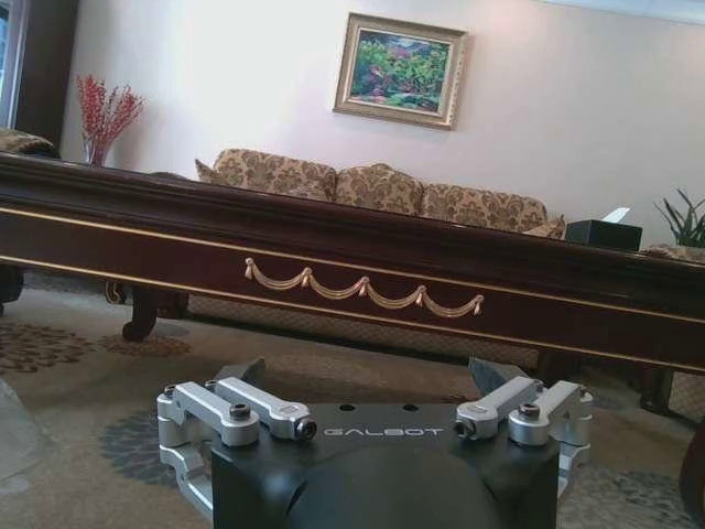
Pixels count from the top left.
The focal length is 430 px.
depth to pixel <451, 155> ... 2876 mm
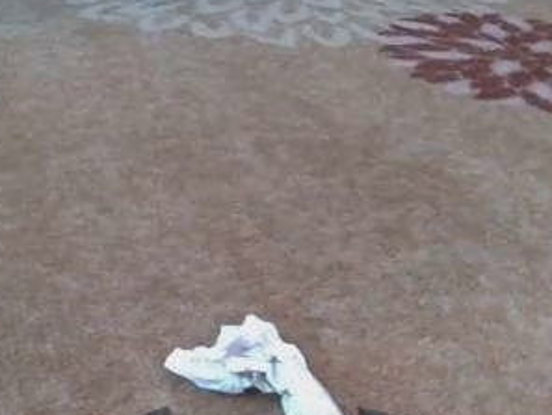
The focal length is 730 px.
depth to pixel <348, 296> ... 285 mm
